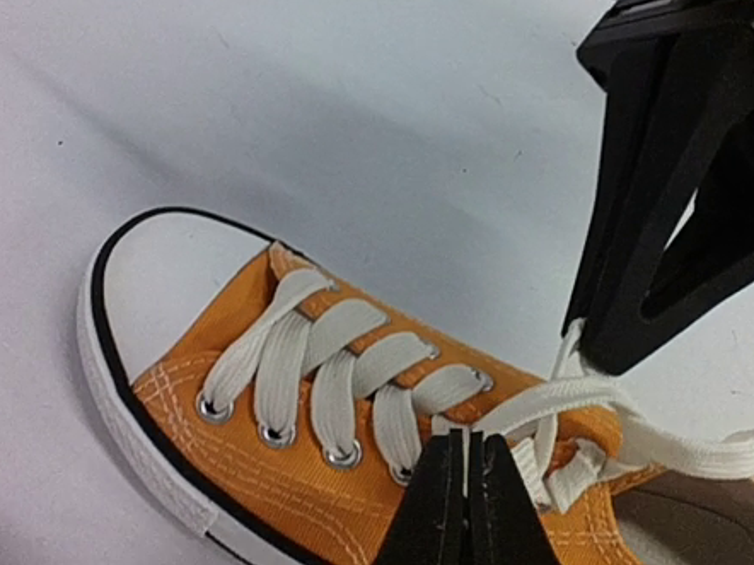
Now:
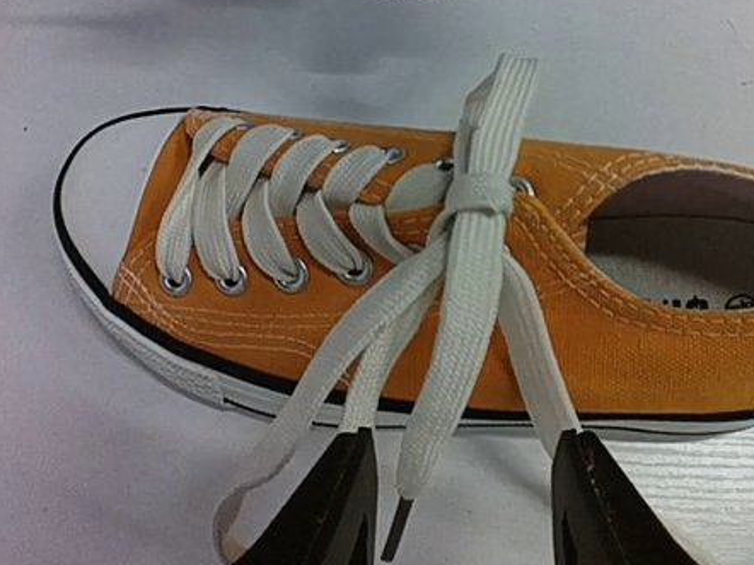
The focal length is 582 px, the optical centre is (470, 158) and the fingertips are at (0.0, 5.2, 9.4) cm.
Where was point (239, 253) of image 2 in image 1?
[299, 412]
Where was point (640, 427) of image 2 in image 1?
out of view
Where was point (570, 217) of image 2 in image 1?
[617, 484]
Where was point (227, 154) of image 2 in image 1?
[315, 312]
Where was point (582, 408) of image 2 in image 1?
out of view
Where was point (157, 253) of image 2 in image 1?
[210, 375]
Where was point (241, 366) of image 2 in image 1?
[252, 514]
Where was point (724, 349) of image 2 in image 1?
out of view
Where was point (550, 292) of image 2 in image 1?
[574, 541]
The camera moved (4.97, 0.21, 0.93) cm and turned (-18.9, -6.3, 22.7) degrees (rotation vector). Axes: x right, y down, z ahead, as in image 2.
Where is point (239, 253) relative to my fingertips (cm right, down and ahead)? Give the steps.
Match in image 1: (299, 412)
Lens distortion: large, but it has little effect on this depth
With the camera's turn undone = (299, 412) rotated by (18.9, 6.3, -22.7) degrees = (441, 236)
Shift in x = 441 - 239 = 202 px
Pixels from centre = 441 - 470 = -29 px
Depth = (focal length * move right - pixels from centre * move ahead) / shift = (582 * 4.97 - (-29) * 0.93) / 202 = (2892.54 - (-26.97)) / 202 = 2919.51 / 202 = 14.5 cm
Right of the camera: about -6.1 cm
Down from the camera: about 2.5 cm
From the fingertips = (right, down, depth) - fingertips = (-6.1, 2.5, 14.5) - (0.0, 5.2, 9.4) = (-6.1, -2.7, 5.1) cm
Between the fingers? no
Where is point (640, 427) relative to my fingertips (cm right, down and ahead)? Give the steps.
Match in image 1: out of view, so can't triangulate
Depth by eye: about 13.6 cm
Right of the camera: about 4.4 cm
Down from the camera: about 7.0 cm
From the fingertips = (right, down, depth) - fingertips = (4.4, 7.0, 13.6) - (0.0, 5.2, 9.4) = (4.4, 1.8, 4.2) cm
Between the fingers? no
